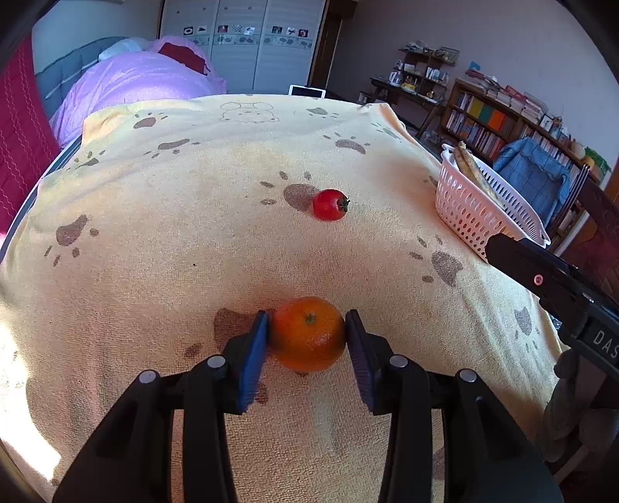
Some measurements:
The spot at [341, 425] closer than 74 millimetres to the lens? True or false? False.
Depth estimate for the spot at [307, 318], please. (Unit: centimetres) 10.8 centimetres.
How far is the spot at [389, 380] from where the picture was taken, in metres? 0.072 metres.
